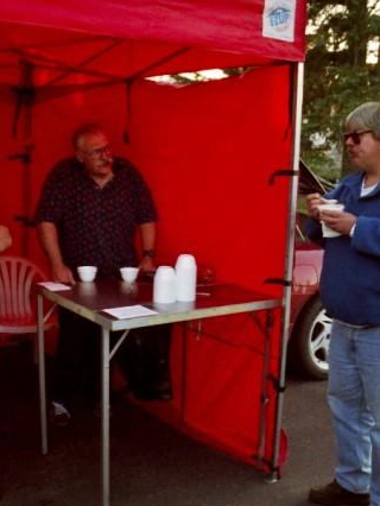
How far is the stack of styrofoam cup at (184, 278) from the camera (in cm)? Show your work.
Edges: (185, 253), (185, 303)
Physical span ≈ 24.8 cm
Span in the image = 303 - 253 = 50 px
Focal length ≈ 630 px
Distance = focal length · physical span / span in the image = 630 · 24.8 / 50 = 312.5 cm
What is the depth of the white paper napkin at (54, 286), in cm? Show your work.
Edges: (38, 284), (70, 289)
Physical span ≈ 17.9 cm
Span in the image = √((70 - 38)² + (289 - 284)²) = 32 px
Distance = focal length · physical span / span in the image = 630 · 17.9 / 32 = 352.4 cm
